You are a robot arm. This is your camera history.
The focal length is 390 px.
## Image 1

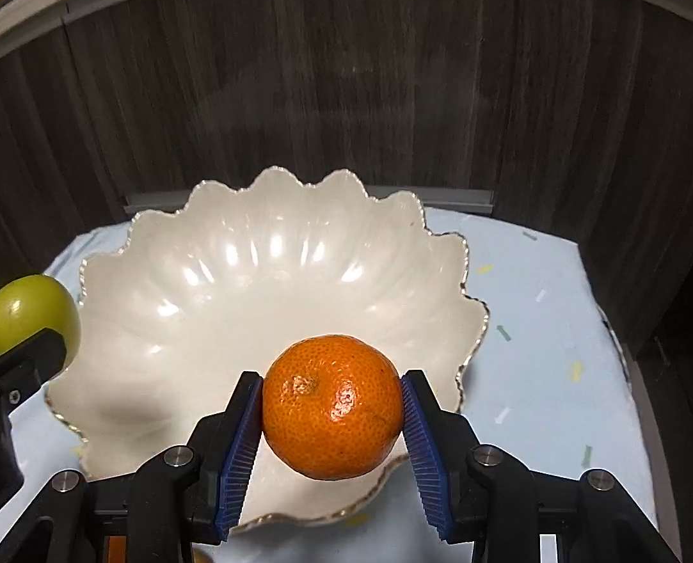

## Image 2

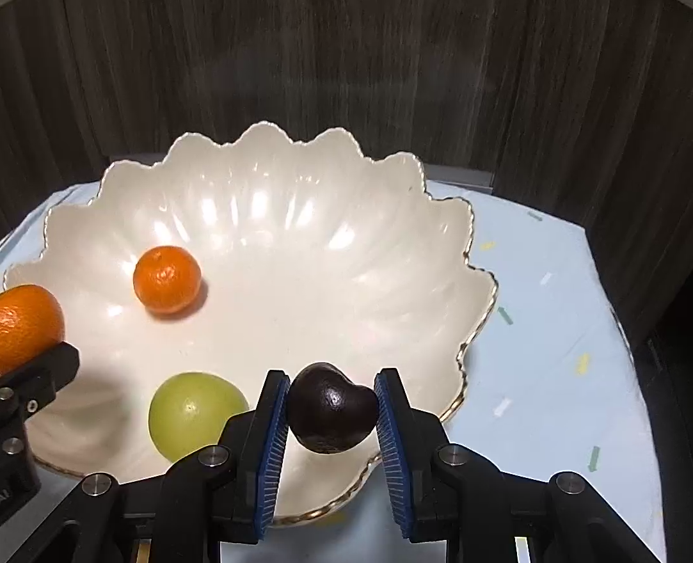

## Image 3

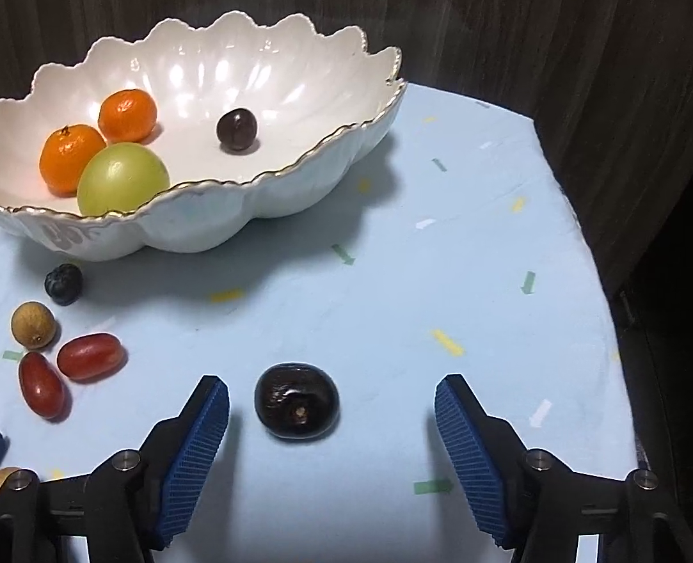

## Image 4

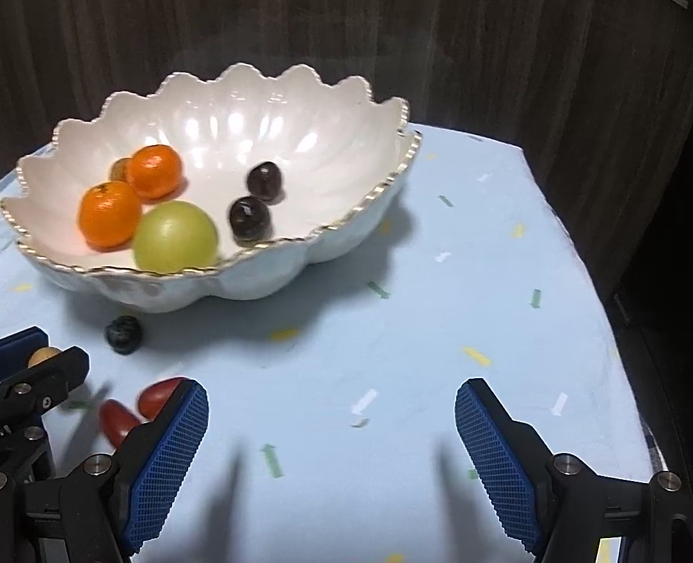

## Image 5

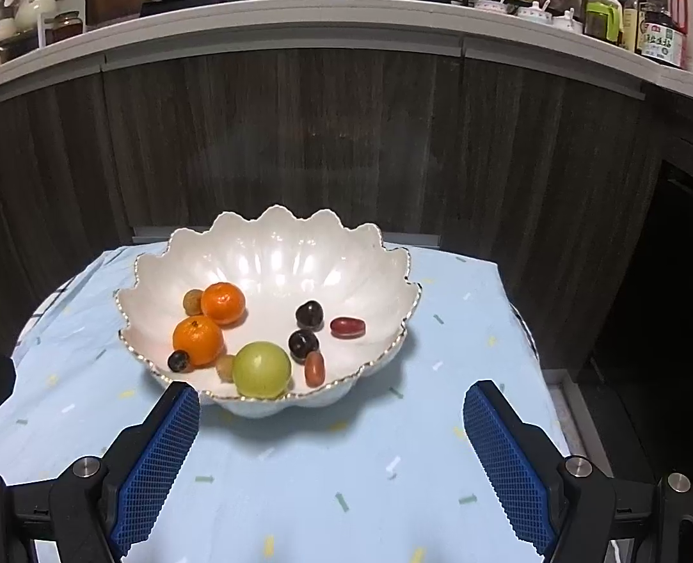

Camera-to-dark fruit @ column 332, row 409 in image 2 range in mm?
101
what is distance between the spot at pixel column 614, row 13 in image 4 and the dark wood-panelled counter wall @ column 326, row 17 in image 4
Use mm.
413
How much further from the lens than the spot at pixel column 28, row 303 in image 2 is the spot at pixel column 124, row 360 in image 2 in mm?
92
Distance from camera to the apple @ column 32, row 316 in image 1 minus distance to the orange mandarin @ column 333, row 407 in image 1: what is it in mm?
22
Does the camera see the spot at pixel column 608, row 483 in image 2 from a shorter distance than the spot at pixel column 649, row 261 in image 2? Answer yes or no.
yes
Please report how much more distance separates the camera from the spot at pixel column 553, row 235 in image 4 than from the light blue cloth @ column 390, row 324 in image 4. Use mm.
48
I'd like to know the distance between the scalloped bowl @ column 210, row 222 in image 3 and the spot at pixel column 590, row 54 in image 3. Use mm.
533
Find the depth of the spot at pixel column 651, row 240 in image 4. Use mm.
545
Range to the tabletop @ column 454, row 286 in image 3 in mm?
183
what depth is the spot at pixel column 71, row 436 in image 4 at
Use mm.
145
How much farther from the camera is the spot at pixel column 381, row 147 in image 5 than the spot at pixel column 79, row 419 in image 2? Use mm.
429
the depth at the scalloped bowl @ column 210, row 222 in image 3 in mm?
138
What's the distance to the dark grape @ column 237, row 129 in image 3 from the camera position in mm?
227
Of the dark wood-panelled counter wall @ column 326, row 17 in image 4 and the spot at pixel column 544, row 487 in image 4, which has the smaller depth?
spot at pixel column 544, row 487 in image 4
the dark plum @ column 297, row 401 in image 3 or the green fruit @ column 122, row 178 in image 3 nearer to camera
dark plum
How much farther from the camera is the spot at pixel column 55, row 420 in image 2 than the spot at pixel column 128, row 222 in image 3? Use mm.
24
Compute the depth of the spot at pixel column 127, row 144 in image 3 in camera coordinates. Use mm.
162
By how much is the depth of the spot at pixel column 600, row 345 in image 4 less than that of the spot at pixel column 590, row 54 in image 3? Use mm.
200
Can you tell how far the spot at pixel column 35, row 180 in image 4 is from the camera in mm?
211
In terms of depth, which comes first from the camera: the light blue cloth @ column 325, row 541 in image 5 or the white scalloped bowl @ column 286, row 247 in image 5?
light blue cloth
